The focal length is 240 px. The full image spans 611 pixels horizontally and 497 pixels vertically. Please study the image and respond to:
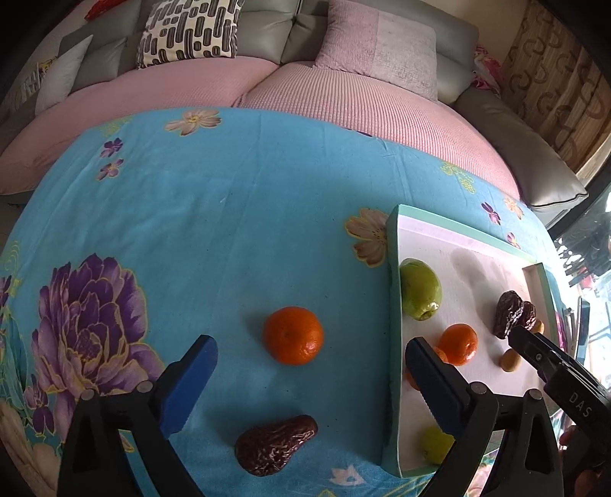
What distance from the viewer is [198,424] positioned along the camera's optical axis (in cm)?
12.0

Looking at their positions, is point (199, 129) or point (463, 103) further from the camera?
point (463, 103)

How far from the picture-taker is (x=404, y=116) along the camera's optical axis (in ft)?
1.276

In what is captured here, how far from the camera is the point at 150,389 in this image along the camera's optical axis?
0.061 m

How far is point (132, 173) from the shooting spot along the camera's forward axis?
0.666ft

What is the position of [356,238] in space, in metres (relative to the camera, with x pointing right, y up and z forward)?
(0.043, 0.029, 0.216)

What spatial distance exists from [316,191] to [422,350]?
189 mm

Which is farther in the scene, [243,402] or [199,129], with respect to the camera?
[199,129]

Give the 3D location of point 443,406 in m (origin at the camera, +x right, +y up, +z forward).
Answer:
(0.051, -0.052, 0.067)

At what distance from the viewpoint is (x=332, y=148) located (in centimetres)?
27.6

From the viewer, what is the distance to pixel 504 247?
0.739ft

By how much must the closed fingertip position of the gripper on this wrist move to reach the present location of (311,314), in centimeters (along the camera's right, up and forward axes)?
(0.1, 0.6, 1.9)

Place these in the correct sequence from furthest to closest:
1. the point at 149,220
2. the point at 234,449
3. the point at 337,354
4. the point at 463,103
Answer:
the point at 463,103 → the point at 149,220 → the point at 337,354 → the point at 234,449

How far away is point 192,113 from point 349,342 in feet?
1.243

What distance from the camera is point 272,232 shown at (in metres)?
0.202

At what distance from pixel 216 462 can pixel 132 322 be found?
119 mm

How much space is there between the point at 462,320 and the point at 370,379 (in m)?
0.114

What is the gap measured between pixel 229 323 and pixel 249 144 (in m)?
0.215

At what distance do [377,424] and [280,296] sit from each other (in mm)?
124

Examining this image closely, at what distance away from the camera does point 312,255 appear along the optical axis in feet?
0.648

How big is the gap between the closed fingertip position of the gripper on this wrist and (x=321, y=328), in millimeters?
19

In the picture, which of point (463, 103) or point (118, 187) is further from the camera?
point (463, 103)

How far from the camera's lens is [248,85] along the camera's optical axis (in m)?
0.447

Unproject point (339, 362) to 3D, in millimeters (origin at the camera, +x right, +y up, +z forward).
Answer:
(22, -67, 160)

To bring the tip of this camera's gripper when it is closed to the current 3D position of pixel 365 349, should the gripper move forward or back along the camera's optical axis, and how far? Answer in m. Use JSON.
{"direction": "forward", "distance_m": 0.037}

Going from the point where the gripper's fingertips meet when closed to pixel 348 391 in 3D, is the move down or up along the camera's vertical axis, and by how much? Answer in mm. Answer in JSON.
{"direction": "down", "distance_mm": 52}

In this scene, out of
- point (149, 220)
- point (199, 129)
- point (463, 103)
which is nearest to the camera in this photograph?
point (149, 220)
